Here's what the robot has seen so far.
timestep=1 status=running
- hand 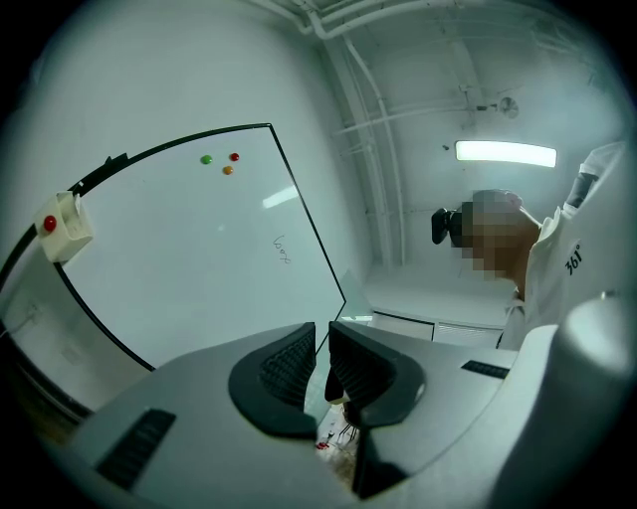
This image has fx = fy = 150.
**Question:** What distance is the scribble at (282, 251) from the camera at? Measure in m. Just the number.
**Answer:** 0.65

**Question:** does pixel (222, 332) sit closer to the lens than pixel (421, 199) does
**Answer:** yep

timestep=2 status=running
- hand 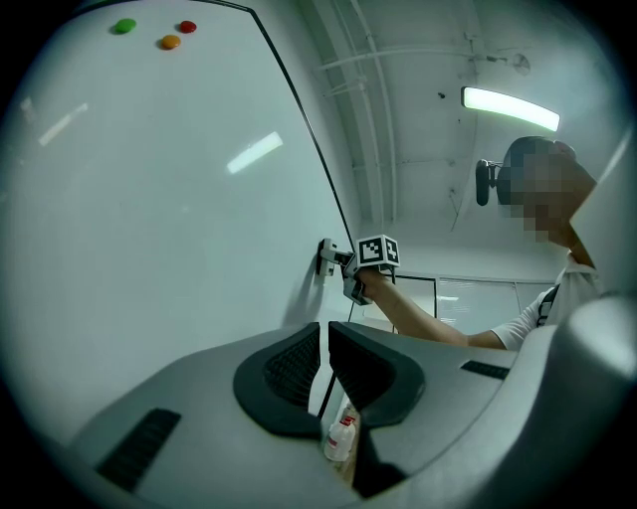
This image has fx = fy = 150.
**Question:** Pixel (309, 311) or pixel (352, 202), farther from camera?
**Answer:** pixel (352, 202)

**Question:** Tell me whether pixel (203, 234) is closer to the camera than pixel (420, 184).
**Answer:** yep

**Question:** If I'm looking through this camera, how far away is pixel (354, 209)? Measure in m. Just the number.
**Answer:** 2.29

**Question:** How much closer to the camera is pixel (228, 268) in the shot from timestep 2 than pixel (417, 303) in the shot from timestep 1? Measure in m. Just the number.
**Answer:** 1.85

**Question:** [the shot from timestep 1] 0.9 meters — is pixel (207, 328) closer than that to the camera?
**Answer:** yep

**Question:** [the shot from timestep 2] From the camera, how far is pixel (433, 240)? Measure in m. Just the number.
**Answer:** 2.14

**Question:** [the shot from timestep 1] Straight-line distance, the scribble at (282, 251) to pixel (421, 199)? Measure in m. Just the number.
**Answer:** 2.32

